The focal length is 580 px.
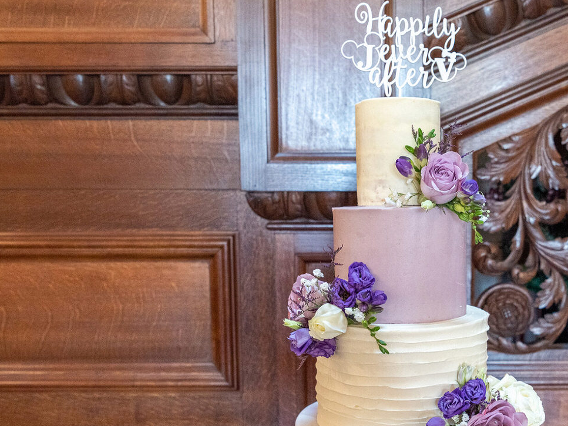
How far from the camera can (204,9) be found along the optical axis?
1.43 m

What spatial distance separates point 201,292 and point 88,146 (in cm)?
44

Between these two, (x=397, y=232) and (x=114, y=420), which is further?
(x=114, y=420)

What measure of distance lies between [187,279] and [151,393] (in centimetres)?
28

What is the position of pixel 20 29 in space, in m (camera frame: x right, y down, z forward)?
(-0.57, -0.40, 1.50)

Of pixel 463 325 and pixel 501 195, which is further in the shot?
pixel 501 195

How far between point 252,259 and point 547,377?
0.73 meters

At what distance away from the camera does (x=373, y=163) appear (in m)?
0.88

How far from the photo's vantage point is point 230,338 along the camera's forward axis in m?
1.41

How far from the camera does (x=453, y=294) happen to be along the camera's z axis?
85 cm

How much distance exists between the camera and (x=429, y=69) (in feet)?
4.16

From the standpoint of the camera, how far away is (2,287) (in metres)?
1.54

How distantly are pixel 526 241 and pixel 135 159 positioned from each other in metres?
0.95

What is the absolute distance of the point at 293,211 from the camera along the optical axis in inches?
51.7

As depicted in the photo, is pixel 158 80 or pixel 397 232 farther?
pixel 158 80

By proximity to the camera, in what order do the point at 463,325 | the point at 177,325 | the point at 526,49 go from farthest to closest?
the point at 177,325 → the point at 526,49 → the point at 463,325

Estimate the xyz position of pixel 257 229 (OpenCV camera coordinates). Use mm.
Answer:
(-54, 42, 1418)

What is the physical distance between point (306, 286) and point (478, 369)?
0.92 ft

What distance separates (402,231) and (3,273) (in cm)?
110

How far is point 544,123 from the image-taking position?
4.06 feet

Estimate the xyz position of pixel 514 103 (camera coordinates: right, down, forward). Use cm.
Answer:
(51, -24, 124)

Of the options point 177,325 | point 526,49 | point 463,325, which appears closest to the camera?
point 463,325

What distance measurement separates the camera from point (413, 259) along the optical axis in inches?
32.8
